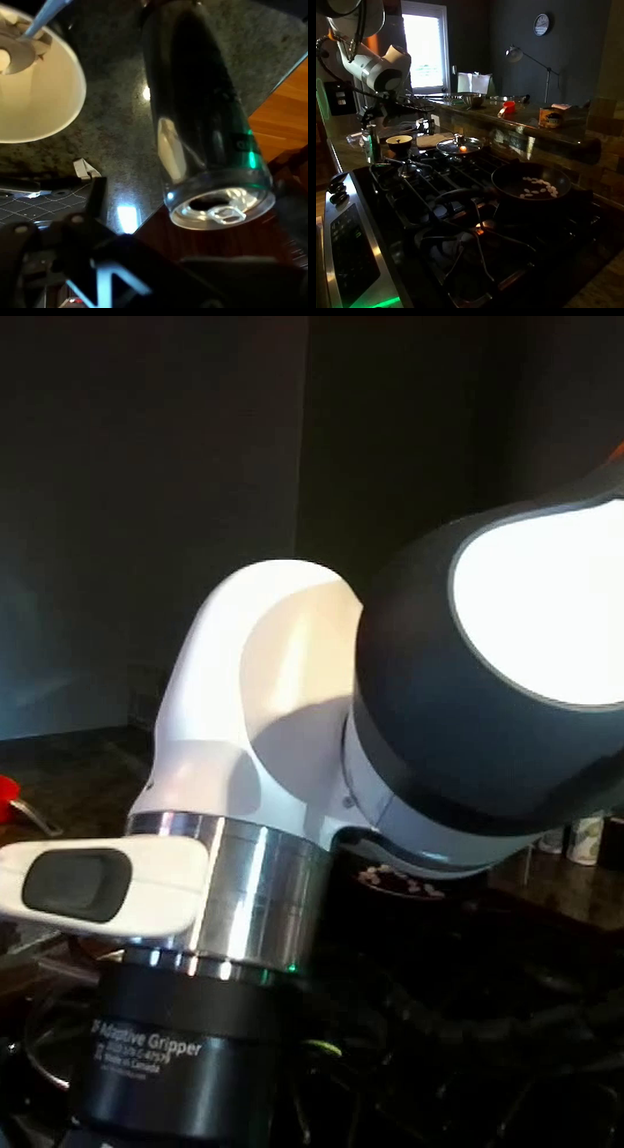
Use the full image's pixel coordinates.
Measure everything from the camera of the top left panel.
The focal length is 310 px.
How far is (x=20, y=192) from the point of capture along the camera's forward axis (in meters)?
0.35

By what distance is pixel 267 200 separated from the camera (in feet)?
0.52

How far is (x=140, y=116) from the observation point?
13.02 inches

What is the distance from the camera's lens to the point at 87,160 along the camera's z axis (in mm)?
381

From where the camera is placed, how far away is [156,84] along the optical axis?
191mm

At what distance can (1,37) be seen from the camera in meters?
0.20

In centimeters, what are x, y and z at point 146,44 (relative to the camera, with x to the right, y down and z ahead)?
(-0.5, -7.5, 21.7)

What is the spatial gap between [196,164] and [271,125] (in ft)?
6.04

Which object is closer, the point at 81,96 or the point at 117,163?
the point at 81,96

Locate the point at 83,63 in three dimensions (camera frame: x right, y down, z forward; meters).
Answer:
(-0.060, -0.077, 0.265)

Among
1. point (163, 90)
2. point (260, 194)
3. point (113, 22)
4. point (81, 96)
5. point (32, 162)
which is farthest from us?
point (32, 162)

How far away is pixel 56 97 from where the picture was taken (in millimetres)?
226

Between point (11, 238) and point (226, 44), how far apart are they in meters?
0.24

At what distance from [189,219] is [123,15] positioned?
0.16m

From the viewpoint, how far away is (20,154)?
35.4 centimetres

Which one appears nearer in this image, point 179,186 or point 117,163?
point 179,186

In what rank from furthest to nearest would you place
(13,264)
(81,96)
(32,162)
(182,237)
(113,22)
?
(182,237)
(32,162)
(113,22)
(81,96)
(13,264)

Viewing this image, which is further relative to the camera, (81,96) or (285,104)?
(285,104)

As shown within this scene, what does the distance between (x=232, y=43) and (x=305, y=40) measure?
65 mm

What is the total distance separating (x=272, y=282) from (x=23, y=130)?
0.20 m

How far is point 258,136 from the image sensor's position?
193.8 cm

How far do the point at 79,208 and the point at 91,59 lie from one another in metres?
0.25

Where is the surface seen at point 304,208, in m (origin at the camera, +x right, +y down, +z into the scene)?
(0.064, 0.023, 0.138)
